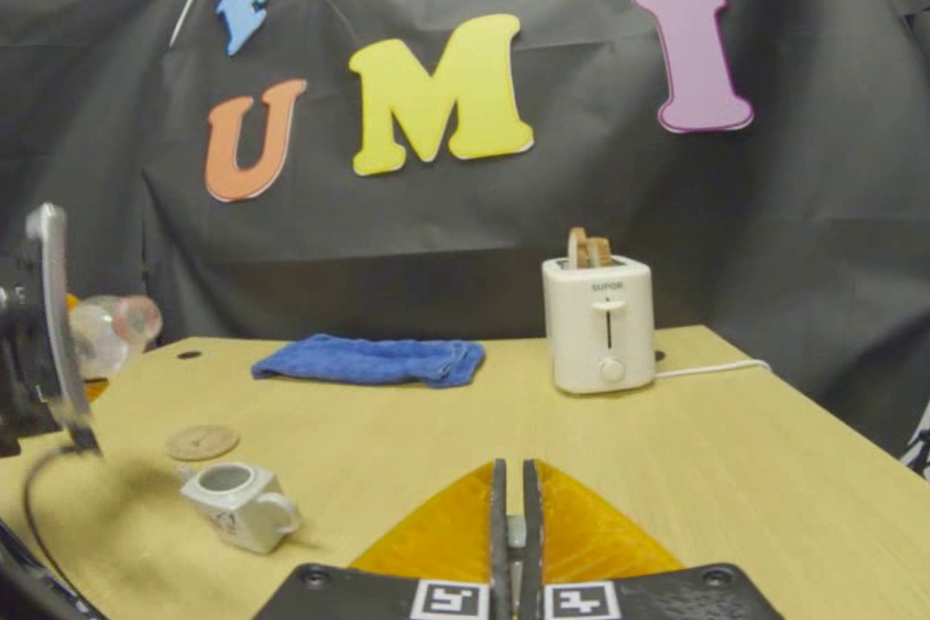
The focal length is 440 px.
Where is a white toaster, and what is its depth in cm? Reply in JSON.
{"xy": [599, 296], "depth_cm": 49.7}
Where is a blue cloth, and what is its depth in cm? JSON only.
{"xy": [347, 360], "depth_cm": 64.2}
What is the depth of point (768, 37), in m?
0.568
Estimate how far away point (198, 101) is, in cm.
89.8
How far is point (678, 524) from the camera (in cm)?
24.3
